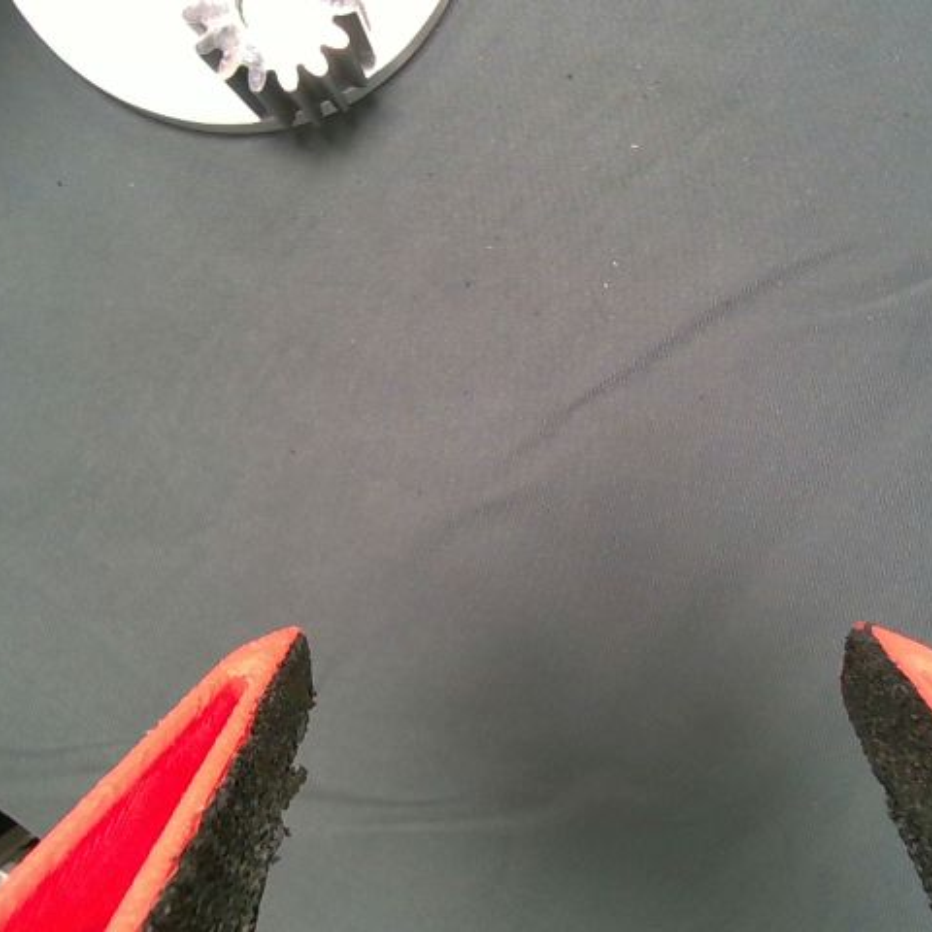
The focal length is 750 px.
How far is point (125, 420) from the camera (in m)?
0.22
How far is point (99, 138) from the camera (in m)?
0.21
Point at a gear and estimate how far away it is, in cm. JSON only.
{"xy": [294, 57], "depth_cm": 19.6}
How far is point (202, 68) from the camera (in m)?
0.20
